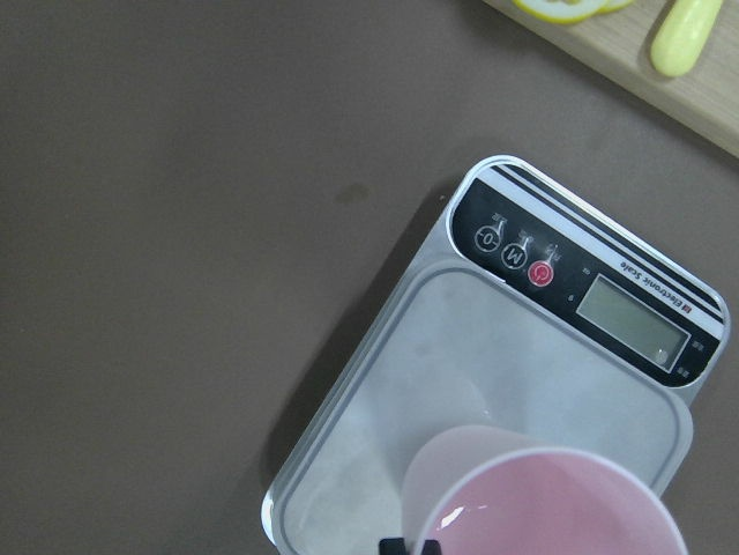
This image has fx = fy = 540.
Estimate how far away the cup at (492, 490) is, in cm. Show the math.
Actual size ≈ 9.1 cm
Endpoints: (402, 490), (650, 490)
Apparent size = 650 − 402 = 248 px
Depth = focal length × actual size / apparent size = 540 × 9.1 / 248 = 19.8 cm
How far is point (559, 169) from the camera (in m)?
0.264
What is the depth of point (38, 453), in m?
0.247
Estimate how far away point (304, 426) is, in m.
0.257
